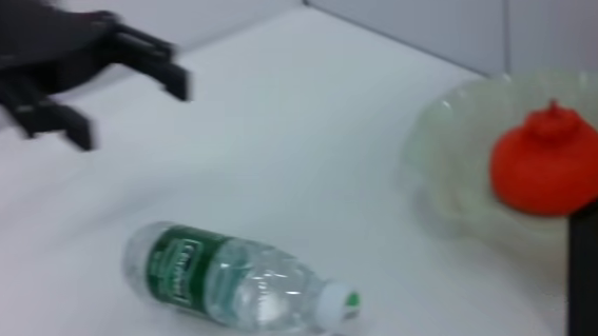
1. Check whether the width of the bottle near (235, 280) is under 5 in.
yes
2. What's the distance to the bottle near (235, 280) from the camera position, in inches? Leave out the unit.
16.7
